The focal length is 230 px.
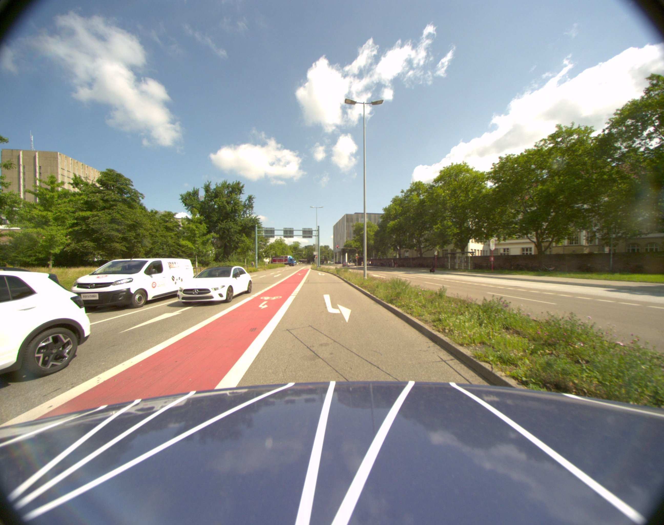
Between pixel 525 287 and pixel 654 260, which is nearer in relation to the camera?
pixel 525 287

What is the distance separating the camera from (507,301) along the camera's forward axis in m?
8.67

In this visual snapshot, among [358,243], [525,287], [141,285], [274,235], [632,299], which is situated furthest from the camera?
[358,243]

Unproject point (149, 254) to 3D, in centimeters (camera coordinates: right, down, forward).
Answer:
(-2707, -156, 3441)

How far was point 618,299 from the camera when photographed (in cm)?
973

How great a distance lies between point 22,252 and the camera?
75.8 feet

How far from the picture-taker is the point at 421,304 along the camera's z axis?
23.1 ft

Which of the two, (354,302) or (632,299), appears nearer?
(354,302)

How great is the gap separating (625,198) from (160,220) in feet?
194

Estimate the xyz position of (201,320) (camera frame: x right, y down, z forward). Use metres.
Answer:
(-3.95, 1.65, 7.01)

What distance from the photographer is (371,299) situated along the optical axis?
360 inches

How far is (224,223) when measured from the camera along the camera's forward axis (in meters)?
44.4

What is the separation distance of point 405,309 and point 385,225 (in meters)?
44.5

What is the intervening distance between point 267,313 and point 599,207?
33425 millimetres

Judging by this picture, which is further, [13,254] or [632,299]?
[13,254]

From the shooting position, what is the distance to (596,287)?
1288 centimetres

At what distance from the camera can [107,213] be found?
77.2 feet

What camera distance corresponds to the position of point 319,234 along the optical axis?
41.3 metres

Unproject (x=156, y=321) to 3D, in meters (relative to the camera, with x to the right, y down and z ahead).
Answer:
(-5.33, 1.70, 7.04)

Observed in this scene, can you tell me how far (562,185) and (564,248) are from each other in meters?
37.1

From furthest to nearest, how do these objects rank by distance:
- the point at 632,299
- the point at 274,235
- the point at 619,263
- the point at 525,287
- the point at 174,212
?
the point at 174,212 > the point at 274,235 > the point at 619,263 > the point at 525,287 > the point at 632,299

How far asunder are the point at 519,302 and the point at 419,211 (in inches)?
1555

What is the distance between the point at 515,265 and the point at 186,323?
132ft
